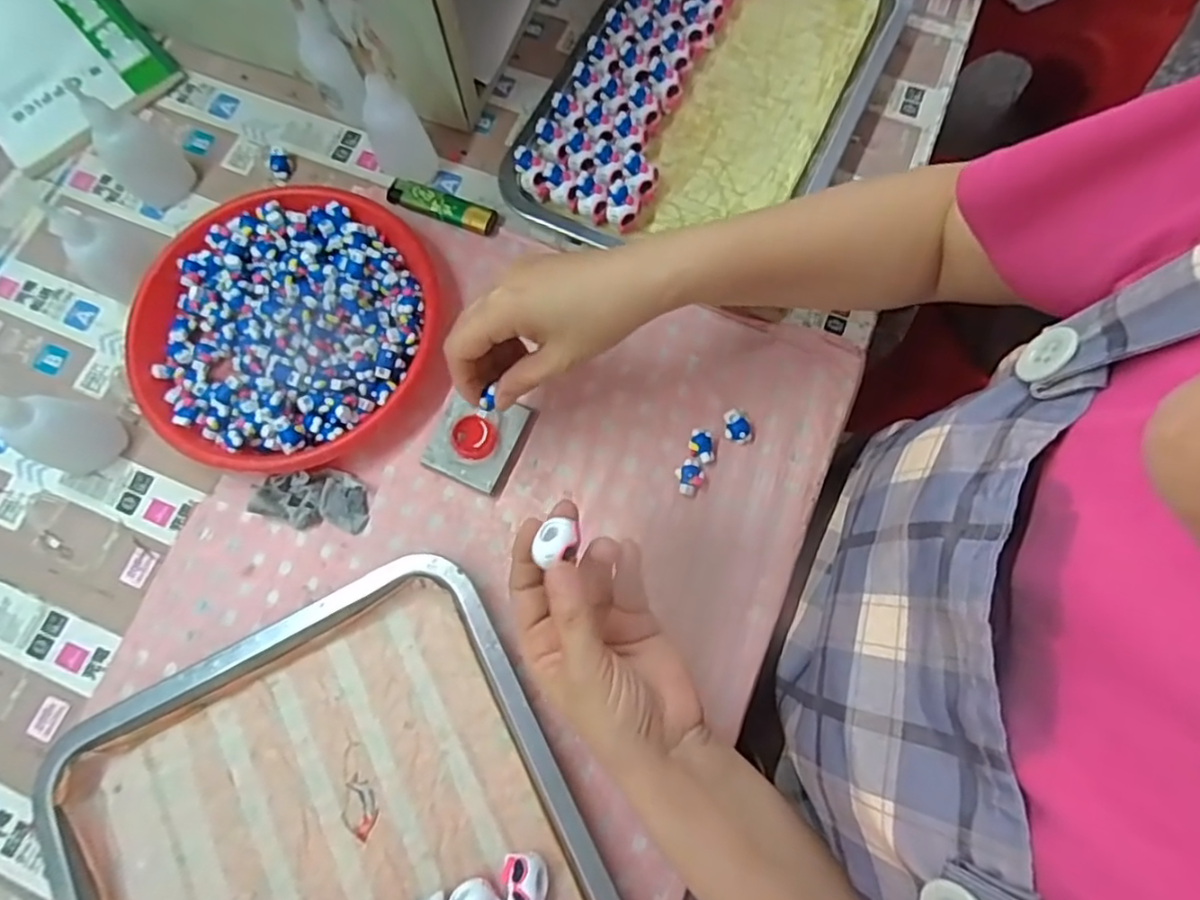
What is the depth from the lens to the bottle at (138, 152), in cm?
45.9
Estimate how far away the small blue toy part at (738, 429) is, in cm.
42.8
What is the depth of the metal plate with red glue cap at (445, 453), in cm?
42.6
